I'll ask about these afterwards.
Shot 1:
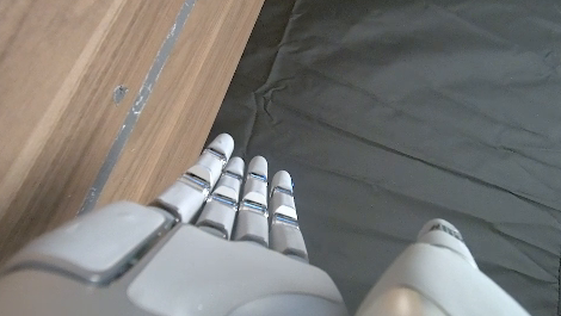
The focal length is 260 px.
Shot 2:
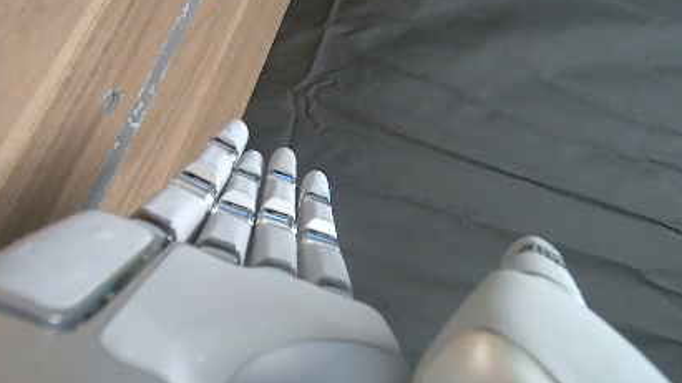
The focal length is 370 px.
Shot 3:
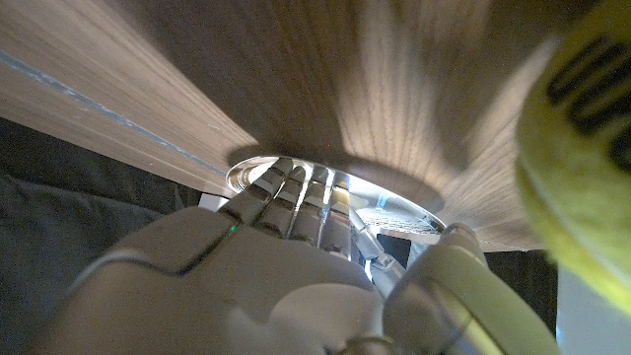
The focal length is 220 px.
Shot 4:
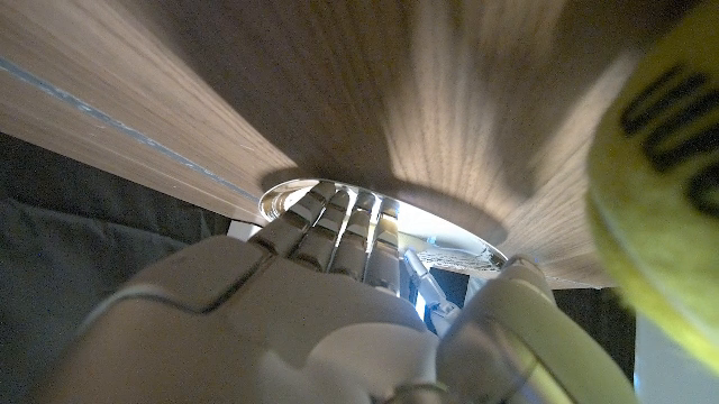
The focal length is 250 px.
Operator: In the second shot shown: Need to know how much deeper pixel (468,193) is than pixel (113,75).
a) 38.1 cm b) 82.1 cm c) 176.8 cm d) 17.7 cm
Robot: a
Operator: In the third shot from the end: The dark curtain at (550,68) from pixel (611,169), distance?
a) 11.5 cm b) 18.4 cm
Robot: b
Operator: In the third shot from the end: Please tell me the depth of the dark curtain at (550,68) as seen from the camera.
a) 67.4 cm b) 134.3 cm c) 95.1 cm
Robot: a
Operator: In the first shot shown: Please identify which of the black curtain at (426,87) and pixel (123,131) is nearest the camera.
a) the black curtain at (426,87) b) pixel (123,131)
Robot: b
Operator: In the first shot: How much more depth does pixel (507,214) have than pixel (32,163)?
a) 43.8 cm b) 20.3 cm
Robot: a
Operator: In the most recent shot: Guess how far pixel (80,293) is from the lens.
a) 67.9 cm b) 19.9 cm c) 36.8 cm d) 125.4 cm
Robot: c
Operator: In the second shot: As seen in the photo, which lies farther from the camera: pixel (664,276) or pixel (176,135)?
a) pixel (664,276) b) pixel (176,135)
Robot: a
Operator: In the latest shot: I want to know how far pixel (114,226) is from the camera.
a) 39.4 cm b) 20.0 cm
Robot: a
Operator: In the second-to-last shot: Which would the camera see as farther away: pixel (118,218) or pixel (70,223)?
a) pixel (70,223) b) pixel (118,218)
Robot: b
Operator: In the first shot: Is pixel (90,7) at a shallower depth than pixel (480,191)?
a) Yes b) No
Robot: a
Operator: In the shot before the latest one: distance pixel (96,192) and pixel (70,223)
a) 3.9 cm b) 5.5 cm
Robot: b
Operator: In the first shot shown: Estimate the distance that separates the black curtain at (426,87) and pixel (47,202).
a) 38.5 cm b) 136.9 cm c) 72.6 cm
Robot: c
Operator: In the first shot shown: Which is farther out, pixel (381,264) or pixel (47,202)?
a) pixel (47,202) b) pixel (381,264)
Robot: b
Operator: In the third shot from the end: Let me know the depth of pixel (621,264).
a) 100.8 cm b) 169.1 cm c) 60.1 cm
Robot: c
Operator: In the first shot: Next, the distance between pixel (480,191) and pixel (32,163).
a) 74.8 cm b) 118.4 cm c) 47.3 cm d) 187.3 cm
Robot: a
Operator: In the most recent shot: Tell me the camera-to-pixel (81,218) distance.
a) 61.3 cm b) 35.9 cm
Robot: b
